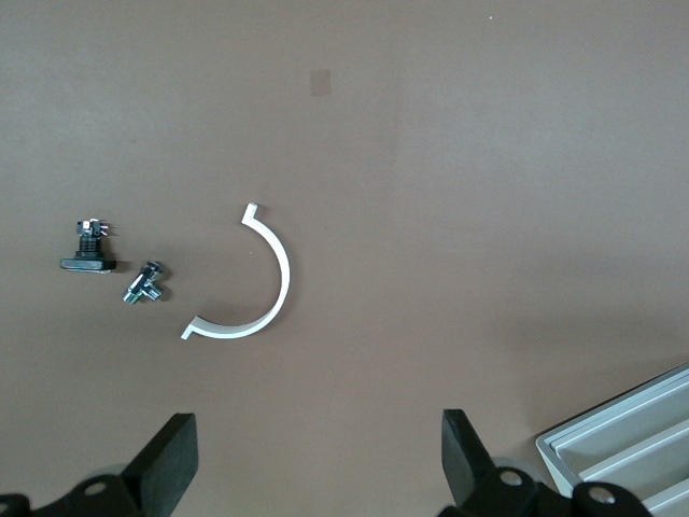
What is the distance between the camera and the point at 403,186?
1.730 feet

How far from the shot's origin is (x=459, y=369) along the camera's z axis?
57.7 cm

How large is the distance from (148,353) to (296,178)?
1.004ft

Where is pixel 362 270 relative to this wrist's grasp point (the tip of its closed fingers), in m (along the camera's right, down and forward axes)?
(0.029, -0.052, 0.382)

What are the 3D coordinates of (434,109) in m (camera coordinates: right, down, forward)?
(0.106, -0.189, 0.511)

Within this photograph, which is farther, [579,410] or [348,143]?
[579,410]

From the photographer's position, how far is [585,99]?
0.52 m

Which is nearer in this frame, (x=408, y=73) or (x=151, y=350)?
(x=408, y=73)

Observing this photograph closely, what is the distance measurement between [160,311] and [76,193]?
0.18m

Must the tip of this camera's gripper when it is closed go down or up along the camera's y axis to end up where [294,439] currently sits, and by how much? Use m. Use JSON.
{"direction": "down", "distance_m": 0.187}

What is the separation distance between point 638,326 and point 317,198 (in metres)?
0.48

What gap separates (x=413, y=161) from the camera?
0.52 metres

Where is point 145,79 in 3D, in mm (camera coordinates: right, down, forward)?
(-239, -218, 490)

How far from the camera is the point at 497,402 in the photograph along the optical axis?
58.9cm

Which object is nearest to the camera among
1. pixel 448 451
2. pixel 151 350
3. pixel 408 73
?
pixel 448 451

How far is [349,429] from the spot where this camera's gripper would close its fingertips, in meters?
0.46

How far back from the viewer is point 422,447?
59.7cm

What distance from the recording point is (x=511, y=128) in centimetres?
51.9

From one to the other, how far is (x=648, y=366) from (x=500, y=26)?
50.4 cm

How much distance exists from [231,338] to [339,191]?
0.24m

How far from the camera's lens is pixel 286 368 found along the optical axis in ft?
1.86

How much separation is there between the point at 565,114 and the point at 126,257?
583 mm

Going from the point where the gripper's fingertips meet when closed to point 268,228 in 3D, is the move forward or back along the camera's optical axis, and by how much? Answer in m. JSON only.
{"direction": "forward", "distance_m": 0.364}

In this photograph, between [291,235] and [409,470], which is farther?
[409,470]

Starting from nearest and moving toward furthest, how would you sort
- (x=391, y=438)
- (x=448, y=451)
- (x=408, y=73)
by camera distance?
(x=448, y=451) < (x=408, y=73) < (x=391, y=438)

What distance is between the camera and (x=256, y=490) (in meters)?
0.60

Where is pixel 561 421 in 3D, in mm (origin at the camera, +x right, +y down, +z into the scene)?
(309, 229, 599)
